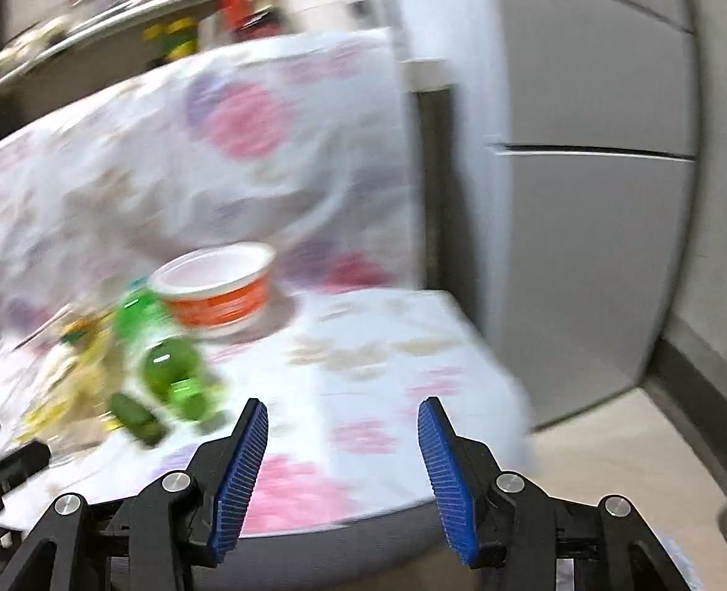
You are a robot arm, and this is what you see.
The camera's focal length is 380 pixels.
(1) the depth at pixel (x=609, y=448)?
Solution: 69.2 centimeters
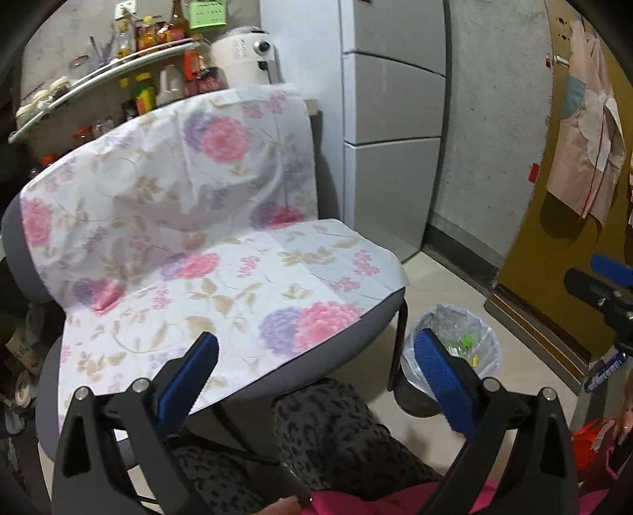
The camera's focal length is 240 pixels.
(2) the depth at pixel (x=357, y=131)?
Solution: 57.0 centimeters
